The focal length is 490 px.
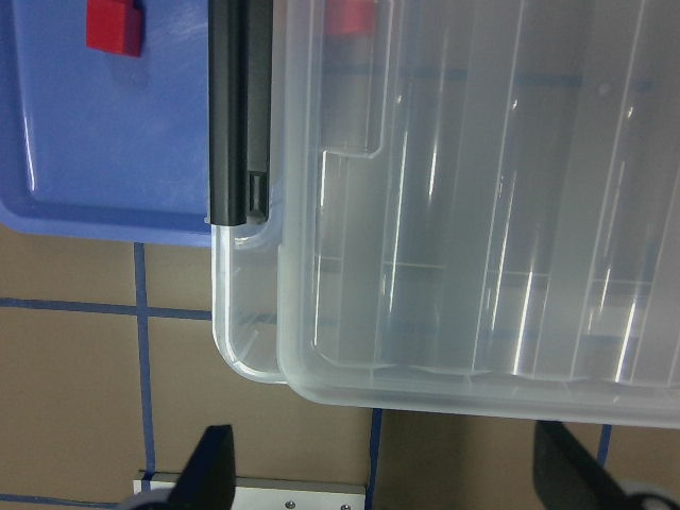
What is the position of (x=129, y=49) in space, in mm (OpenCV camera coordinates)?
(-176, -171, 405)

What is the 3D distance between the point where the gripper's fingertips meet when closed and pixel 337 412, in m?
0.37

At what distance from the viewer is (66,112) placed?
0.44 metres

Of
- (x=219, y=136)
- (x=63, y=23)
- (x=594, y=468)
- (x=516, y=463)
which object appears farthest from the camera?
(x=516, y=463)

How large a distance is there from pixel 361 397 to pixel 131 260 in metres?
0.29

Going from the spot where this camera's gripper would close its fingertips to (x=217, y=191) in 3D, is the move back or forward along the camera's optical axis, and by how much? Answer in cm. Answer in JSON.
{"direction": "forward", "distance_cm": 11.6}

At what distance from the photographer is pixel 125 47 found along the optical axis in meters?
0.40

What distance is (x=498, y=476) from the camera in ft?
1.75

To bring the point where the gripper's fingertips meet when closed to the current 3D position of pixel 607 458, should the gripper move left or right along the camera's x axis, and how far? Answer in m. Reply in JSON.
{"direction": "right", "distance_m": 0.269}

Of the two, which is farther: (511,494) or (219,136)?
(511,494)

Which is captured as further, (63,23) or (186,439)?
(186,439)

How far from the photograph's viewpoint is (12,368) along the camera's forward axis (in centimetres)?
51.1

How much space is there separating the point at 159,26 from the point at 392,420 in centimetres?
43.3

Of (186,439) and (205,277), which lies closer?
(205,277)

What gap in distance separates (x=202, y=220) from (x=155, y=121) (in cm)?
9.5

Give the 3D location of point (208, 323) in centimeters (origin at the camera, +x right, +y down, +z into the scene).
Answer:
(-13.4, 6.6, 49.2)

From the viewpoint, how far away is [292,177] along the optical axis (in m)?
0.29

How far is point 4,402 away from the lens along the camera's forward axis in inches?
20.56

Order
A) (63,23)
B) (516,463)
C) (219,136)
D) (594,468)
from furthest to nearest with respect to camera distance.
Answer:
(516,463) → (63,23) → (219,136) → (594,468)

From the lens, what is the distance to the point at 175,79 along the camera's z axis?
0.43 meters

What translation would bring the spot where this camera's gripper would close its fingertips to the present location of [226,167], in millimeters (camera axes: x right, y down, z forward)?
(-77, -107, 112)

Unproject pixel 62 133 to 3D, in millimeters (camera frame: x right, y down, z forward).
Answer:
(-252, -111, 441)

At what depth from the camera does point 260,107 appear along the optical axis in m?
0.27

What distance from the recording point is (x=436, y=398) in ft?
0.98

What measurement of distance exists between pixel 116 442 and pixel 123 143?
319 mm

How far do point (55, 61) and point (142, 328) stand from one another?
257 millimetres

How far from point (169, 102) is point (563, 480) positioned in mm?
418
